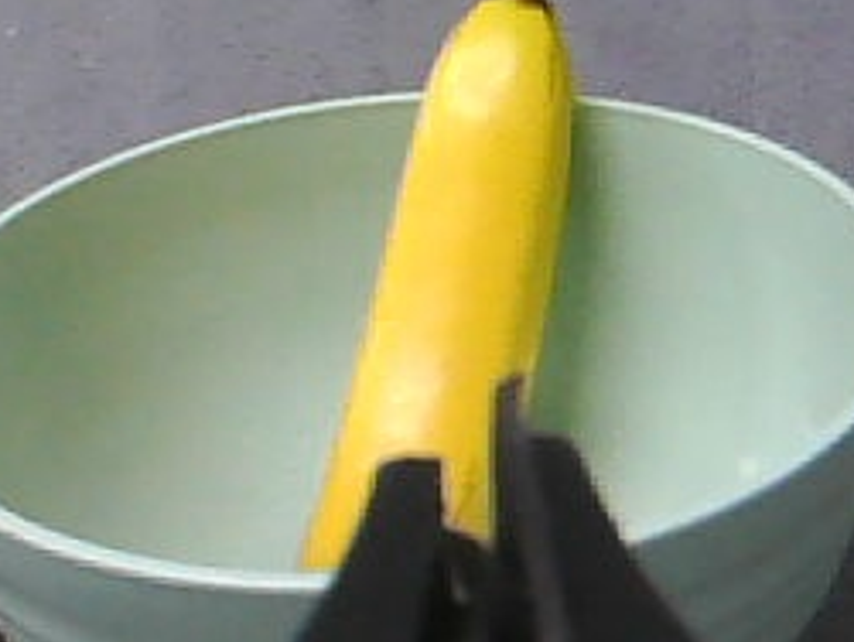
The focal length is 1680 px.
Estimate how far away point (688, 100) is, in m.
0.675
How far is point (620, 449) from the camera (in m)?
0.410
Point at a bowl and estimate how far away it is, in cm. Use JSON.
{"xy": [124, 363], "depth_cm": 39.3}
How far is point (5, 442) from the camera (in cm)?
35.3
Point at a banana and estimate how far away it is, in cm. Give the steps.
Location: (473, 240)
Edges: (380, 269), (545, 312)
Size in pixels = sqrt((545 - 380)**2 + (312 - 269)**2) = 171 px
Physical size ~ 3.9 cm
Distance = focal length * physical size / size in pixels = 1680 * 3.9 / 171 = 38.3 cm
